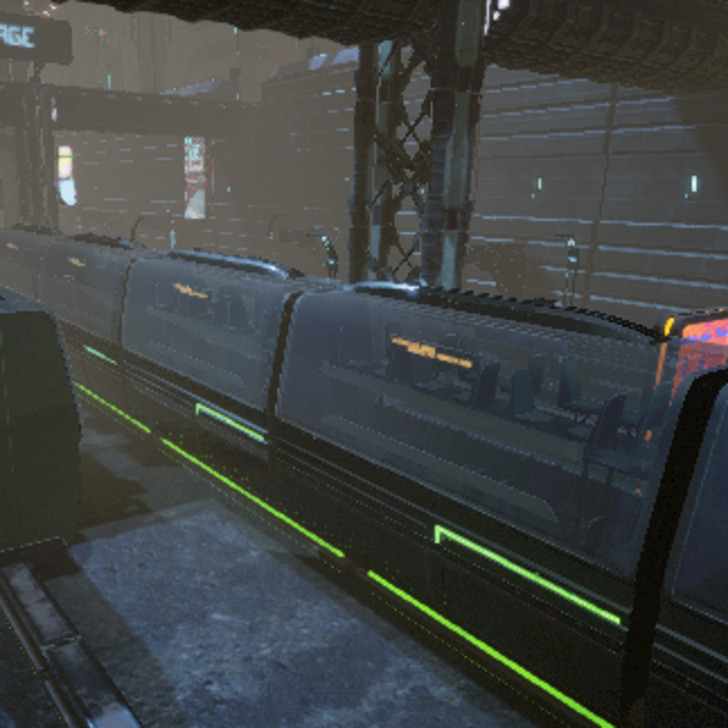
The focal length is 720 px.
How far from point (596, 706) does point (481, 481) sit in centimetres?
349

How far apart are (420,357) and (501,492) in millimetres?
2552

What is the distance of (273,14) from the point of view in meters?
14.1

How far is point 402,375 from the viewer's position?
536 inches

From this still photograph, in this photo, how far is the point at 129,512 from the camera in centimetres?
1760

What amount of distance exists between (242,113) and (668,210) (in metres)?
27.8

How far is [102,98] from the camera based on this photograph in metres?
39.4

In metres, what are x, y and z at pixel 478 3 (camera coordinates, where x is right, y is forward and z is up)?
(2.30, 16.51, 7.70)

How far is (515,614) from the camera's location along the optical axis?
36.9 feet

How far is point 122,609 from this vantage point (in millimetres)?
13432

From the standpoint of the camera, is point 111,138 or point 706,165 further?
point 111,138

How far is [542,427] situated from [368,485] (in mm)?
3546

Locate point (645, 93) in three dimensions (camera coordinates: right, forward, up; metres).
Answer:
(9.40, 27.33, 9.24)

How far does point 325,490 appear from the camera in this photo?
14.4 meters

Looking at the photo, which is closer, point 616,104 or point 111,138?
point 616,104

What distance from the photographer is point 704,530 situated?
31.1 ft

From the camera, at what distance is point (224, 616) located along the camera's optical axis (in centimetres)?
1357

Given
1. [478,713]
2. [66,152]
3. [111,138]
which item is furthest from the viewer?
[111,138]

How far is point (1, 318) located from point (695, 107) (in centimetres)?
2335

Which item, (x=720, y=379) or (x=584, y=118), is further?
(x=584, y=118)

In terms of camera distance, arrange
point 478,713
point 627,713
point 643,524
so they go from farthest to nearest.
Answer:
1. point 478,713
2. point 627,713
3. point 643,524

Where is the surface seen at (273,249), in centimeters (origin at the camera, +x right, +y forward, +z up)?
(-589, 4496, 706)

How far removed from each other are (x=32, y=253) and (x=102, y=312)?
494cm
